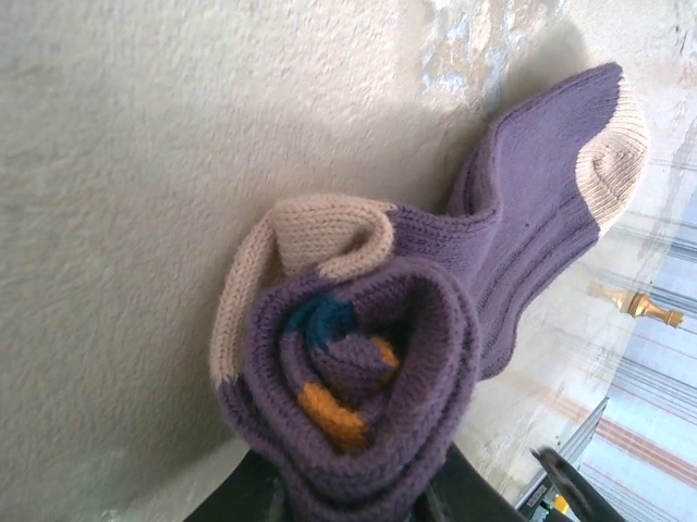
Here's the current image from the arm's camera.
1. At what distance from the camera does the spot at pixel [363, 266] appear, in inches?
It's 2.9 inches away.
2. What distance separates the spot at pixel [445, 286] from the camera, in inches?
The camera is 2.8 inches from the spot at pixel [445, 286].
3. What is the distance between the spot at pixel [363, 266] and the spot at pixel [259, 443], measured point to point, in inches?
Around 1.3 inches, point to point.
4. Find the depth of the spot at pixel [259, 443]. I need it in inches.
2.7 inches from the camera.
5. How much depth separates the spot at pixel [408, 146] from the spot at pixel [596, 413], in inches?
It's 19.9 inches farther away.
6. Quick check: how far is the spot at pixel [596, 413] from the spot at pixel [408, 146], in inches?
~26.2 inches
